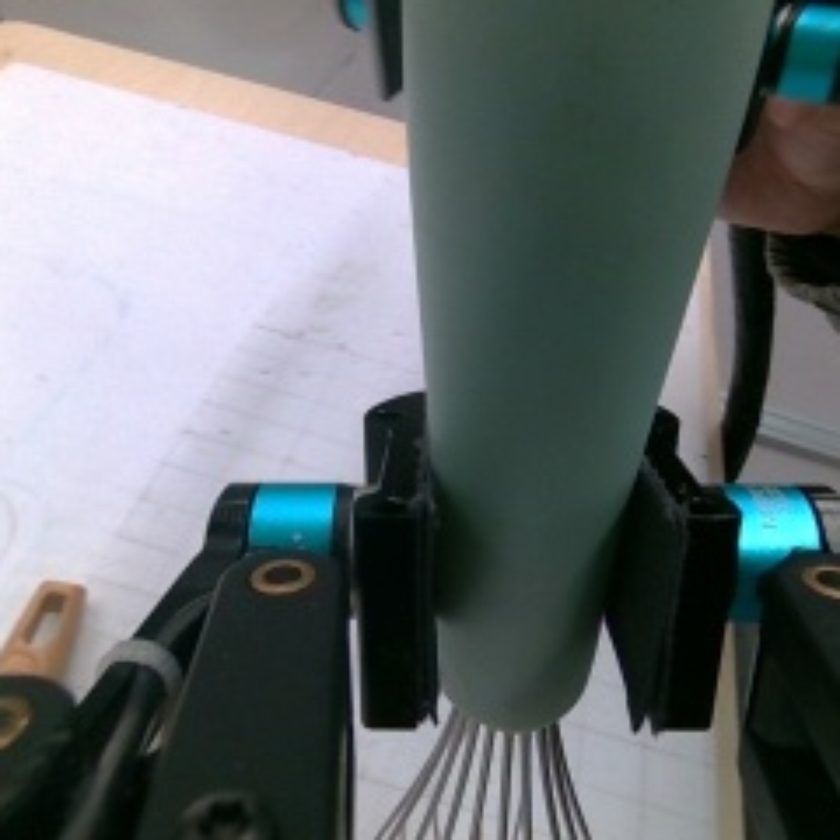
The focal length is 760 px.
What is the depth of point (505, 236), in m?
0.062
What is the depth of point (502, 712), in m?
0.107
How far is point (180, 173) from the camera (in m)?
0.476
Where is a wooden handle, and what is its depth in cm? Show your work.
Position in the image: (36, 649)
Endpoints: (18, 624), (71, 642)
Apparent size = √((71 − 18)² + (642 − 624)²) = 56 px
Real size ≈ 1.8 cm
Distance from the camera = focal length × real size ÷ apparent size = 760 × 1.8 ÷ 56 = 24.4 cm
